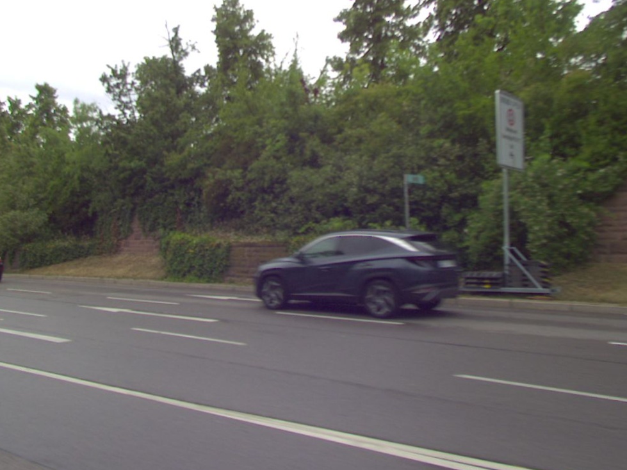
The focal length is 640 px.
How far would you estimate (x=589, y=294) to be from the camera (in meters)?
12.9

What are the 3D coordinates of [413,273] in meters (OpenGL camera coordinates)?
(1.75, -0.66, -11.58)

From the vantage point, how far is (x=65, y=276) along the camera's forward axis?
80.1ft

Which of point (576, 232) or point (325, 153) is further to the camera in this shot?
point (325, 153)

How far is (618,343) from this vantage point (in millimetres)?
8370

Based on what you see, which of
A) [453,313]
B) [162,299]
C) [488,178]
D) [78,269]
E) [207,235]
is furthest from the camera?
[78,269]

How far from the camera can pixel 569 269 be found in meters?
14.6

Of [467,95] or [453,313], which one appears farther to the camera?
[467,95]

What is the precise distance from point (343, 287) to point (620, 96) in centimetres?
802

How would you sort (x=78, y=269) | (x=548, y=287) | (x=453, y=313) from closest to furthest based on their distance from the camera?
(x=453, y=313) < (x=548, y=287) < (x=78, y=269)

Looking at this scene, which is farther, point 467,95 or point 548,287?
point 467,95

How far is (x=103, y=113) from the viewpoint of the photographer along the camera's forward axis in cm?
2736

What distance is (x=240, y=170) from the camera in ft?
66.8

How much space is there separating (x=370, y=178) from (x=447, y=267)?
258 inches

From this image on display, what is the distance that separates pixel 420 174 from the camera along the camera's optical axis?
53.7ft

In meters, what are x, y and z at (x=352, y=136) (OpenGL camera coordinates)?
(1.14, 2.87, -19.42)

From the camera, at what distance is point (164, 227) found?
23.3 m

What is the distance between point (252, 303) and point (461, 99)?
7.87 m

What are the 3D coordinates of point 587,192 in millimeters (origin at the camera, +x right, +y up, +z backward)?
(6239, 957, -15350)

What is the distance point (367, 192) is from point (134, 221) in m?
12.9

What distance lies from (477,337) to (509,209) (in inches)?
277

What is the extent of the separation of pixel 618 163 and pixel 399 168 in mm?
5083

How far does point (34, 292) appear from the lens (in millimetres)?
17718
